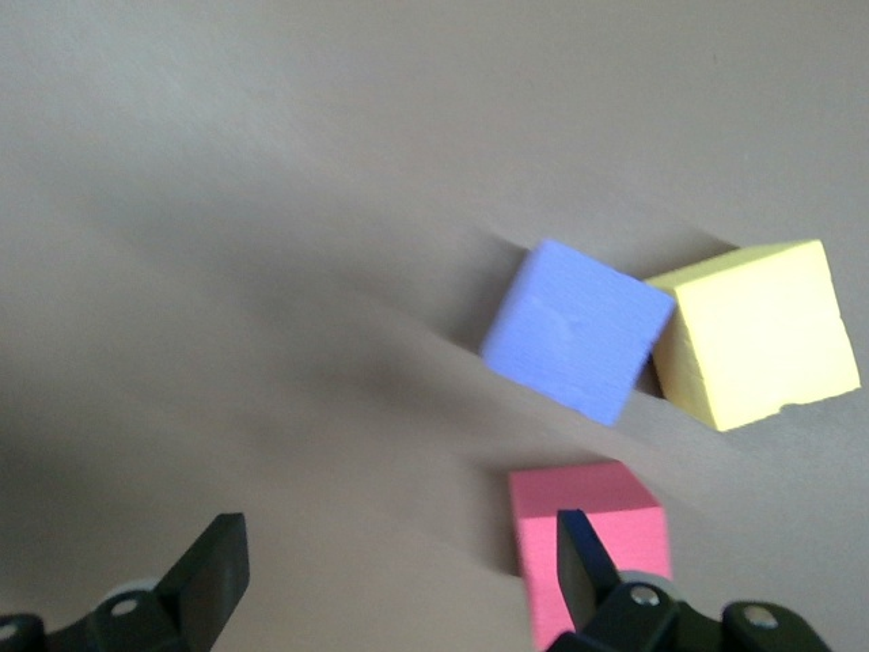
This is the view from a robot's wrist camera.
Operator: If the pink block @ x=626, y=515 were pushed sideways toward the image's middle, would it go right or left? Format: JSON
Robot: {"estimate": "left"}
Operator: If the wrist turned the camera away from the purple block @ x=577, y=326, would it be turning left or right? Format: JSON
Robot: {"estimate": "left"}
Operator: To push the purple block @ x=577, y=326 off the farther of the photo's left and right edges, which side of it do I poke, left or right? Format: JSON
Robot: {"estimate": "right"}
